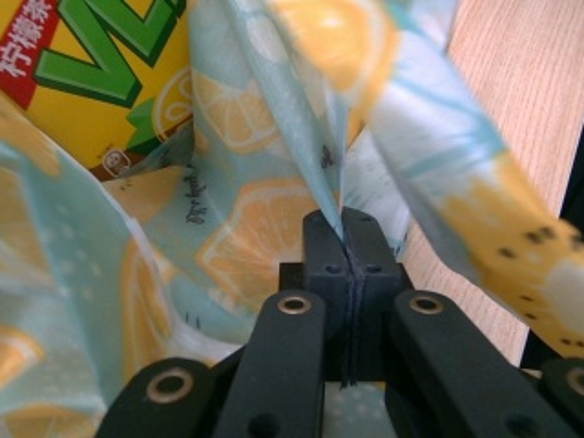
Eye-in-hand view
[request] I want to know how far the spot at (493, 20) is from the camera.
[reply] Around 7 inches.
[request] how far between the spot at (575, 139) and the spot at (123, 39)
[reply] Around 6 inches.
[request] The spot at (271, 203) is less than 4 inches from camera, true? (Y/N)
[reply] N.
[request] Camera-to-spot at (123, 39) range?
[reply] Around 5 inches.
[request] What's the camera's distance to the spot at (92, 62)?
[reply] Around 5 inches.
[request] Seen from the camera, which is farther off, the spot at (488, 112) or the spot at (522, 389)?
[reply] The spot at (488, 112).
[request] Find the depth of the spot at (575, 139).
[reply] Around 6 inches.
